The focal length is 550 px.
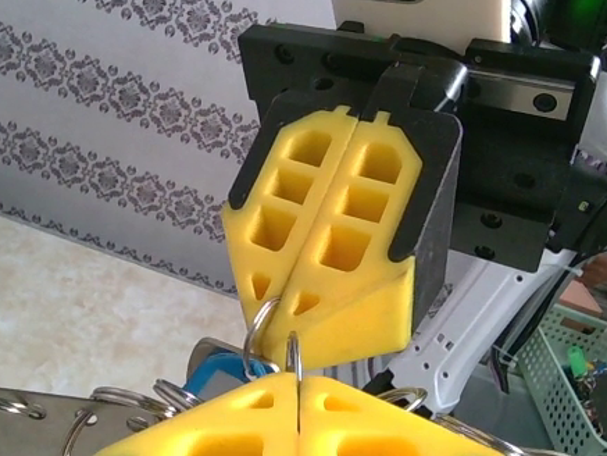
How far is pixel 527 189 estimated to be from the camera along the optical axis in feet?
0.529

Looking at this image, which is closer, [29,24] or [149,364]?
[149,364]

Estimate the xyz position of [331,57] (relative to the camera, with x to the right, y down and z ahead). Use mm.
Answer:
(8, -50, 158)

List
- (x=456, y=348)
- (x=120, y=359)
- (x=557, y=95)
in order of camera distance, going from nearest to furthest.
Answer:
(x=557, y=95), (x=456, y=348), (x=120, y=359)

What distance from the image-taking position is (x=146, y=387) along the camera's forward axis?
0.604 metres

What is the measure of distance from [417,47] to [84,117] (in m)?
0.698

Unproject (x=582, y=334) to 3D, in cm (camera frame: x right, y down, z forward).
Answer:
(50.2, 19.0, 99.2)

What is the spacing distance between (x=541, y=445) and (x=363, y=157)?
2.563 feet

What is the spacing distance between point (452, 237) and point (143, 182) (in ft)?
2.243

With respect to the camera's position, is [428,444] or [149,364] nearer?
[428,444]

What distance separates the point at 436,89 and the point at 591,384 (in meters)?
0.815

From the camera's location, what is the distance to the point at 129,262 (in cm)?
85.5

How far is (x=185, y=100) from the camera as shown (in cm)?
74.0

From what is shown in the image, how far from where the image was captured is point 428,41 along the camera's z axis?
16.1cm

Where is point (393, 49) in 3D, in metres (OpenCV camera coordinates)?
(0.026, -0.051, 0.154)

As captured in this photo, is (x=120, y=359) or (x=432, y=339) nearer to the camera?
(x=432, y=339)

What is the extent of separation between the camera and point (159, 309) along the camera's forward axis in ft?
2.353

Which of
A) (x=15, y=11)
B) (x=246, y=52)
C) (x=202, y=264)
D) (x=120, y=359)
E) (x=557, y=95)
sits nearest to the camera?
(x=557, y=95)

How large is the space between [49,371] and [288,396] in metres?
0.568

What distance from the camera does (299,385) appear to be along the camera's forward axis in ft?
0.286

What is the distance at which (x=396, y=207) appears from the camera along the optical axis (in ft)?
0.421

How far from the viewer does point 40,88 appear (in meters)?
0.740
